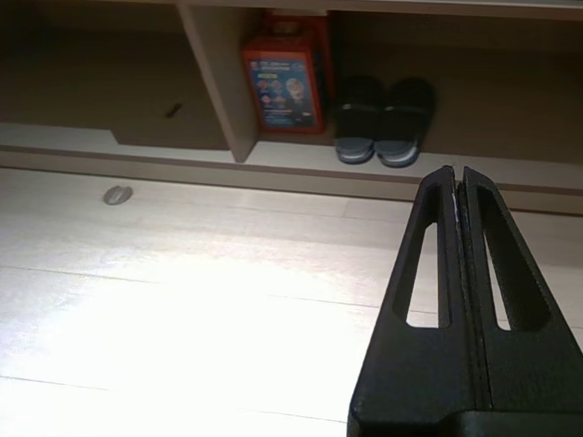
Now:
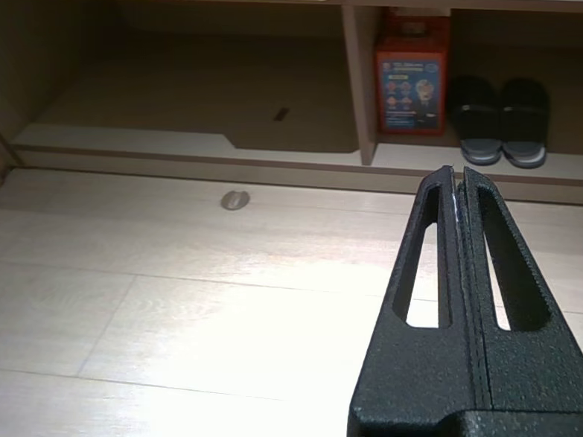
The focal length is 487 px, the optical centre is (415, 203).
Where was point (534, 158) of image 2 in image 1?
[402, 157]
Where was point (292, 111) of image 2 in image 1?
[183, 108]
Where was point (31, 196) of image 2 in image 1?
out of view
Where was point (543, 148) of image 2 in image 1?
[415, 148]
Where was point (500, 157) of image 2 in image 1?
[372, 156]
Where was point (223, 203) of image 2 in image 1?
[105, 198]
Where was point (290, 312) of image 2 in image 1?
[142, 305]
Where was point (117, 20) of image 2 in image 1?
[32, 16]
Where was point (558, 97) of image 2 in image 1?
[448, 97]
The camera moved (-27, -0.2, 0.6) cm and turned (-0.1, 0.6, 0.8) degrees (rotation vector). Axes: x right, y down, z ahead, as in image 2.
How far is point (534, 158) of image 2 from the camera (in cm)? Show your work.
Match in image 1: (402, 157)
Lens distortion: small
Corrected for the turn = (402, 157) rotated by (0.1, -0.6, -0.8) degrees = (396, 156)
Parallax in x = 396 - 534 = -138 px
Pixels from centre = 396 - 415 = -19 px
Depth = (focal length · move right - pixels from centre · move ahead) / parallax = (487 · (-27) - (-19) · 0.6) / (-138) = (-13149 - (-11.4)) / (-138) = -13137.6 / (-138) = 95.2 cm
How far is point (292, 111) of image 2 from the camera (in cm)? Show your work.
Match in image 1: (183, 108)
Lens distortion: small
Corrected for the turn = (183, 108) rotated by (0.1, -0.6, -0.8) degrees = (175, 110)
Parallax in x = 175 - 292 = -117 px
Pixels from centre = 175 - 415 = -240 px
Depth = (focal length · move right - pixels from centre · move ahead) / parallax = (487 · (-27) - (-240) · 0.6) / (-117) = (-13149 - (-144)) / (-117) = -13005 / (-117) = 111.2 cm
